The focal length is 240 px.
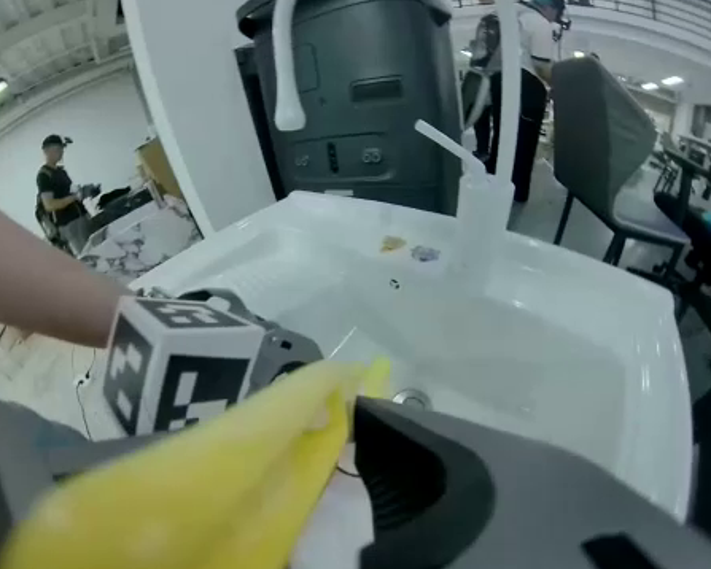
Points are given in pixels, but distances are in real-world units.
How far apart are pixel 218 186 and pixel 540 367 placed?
814mm

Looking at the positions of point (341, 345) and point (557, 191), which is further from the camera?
point (557, 191)

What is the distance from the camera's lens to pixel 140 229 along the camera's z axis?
2.241 feet

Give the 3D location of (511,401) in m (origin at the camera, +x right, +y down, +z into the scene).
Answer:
(0.204, 0.153, 0.265)

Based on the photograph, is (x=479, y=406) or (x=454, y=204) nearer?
(x=479, y=406)

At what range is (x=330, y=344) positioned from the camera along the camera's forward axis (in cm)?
39.8

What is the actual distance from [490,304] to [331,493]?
0.983 feet

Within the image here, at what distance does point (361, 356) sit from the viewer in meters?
0.392

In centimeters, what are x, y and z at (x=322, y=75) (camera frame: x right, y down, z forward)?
(-8.1, -51.5, 47.6)

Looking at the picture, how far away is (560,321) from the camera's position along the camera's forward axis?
205mm

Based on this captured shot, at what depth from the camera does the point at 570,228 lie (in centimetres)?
130.6

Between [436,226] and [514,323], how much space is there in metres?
0.177

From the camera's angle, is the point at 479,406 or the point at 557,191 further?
the point at 557,191

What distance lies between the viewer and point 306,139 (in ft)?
2.012

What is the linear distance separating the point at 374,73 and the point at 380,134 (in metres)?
0.143

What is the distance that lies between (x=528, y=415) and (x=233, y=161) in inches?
34.23

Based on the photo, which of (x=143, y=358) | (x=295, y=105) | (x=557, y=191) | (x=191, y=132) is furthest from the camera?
(x=557, y=191)

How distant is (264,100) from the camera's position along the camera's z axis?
1.972 feet

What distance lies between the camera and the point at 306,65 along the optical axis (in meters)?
0.472

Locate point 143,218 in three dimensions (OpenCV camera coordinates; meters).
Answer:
(-0.768, -0.239, 0.685)

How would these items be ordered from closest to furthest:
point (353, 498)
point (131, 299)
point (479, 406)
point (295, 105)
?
1. point (131, 299)
2. point (295, 105)
3. point (353, 498)
4. point (479, 406)

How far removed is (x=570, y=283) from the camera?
22.7cm

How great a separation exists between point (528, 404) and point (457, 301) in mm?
165
